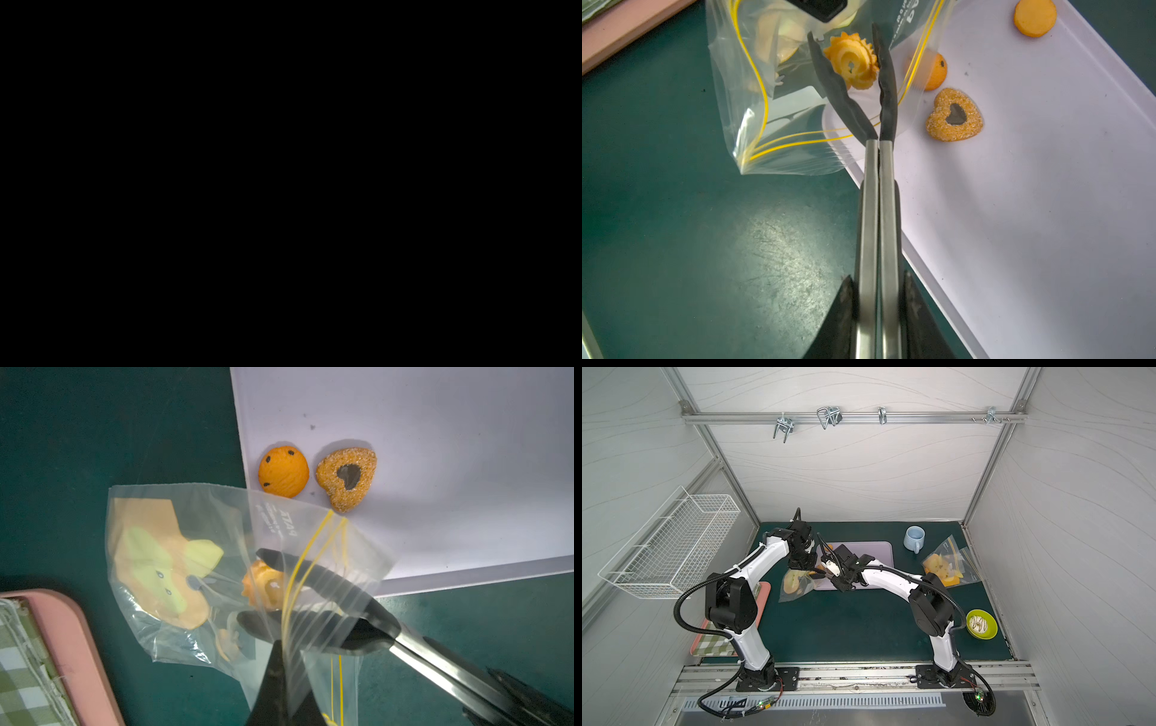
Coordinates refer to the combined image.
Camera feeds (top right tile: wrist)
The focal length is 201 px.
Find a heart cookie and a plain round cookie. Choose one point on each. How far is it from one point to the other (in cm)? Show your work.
Heart cookie: at (954, 115), depth ~ 19.9 cm
Plain round cookie: at (1035, 17), depth ~ 20.7 cm
Difference in the image plane ~ 13.0 cm
Depth difference = 20.7 - 19.9 = 0.8 cm
Straight-line distance = sqrt(difference in the image plane**2 + depth difference**2) = sqrt(13.0**2 + 0.8**2) = 13.0 cm
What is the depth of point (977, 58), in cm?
21.3
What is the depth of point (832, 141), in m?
0.206
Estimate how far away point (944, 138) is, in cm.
19.7
